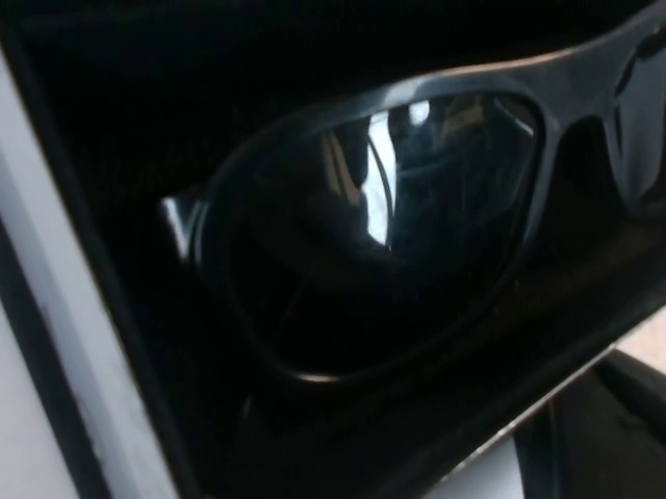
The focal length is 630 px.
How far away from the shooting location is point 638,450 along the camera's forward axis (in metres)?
0.08

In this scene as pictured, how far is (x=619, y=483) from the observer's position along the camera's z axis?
0.226ft
